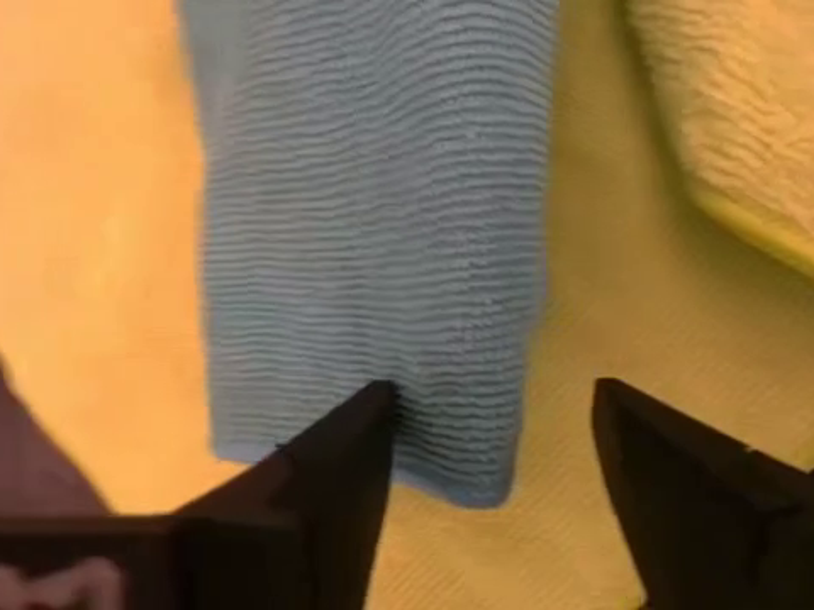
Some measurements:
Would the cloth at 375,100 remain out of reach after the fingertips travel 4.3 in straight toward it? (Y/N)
N.
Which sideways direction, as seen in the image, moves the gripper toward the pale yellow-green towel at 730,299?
Right.
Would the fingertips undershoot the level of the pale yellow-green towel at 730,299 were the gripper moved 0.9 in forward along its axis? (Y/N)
N.
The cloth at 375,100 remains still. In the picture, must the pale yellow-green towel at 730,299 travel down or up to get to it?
Up.
